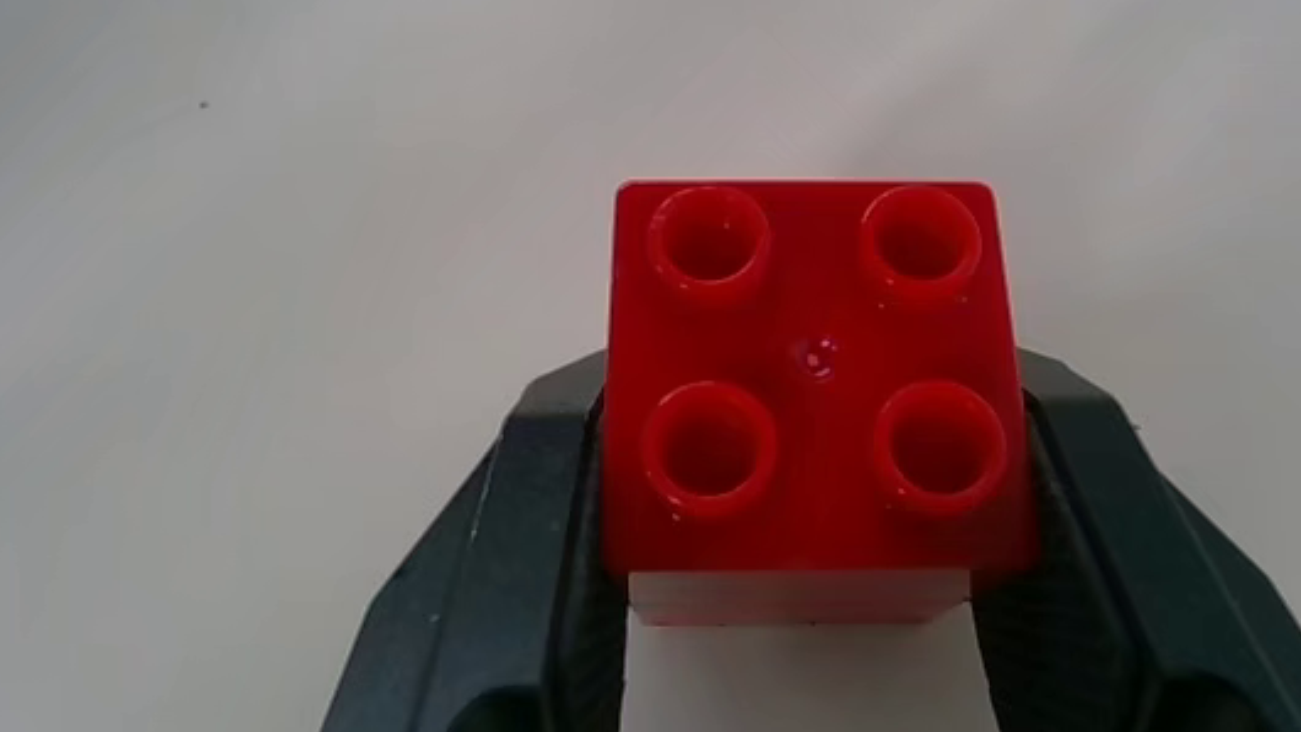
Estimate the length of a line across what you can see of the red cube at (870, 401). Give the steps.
True span ≈ 3.2 cm
Endpoints: (602, 401), (1022, 401)
Apparent span = 1022 − 602 = 420 px
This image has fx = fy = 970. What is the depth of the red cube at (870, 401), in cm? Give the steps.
Distance = focal length × true span ÷ apparent span = 970 × 3.2 ÷ 420 = 7.4 cm
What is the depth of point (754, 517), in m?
0.069
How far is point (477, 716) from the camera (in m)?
0.058
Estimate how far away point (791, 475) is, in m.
0.070
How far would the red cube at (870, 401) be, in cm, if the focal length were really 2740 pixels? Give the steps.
Distance = focal length × true span ÷ apparent span = 2740 × 3.2 ÷ 420 = 20.9 cm
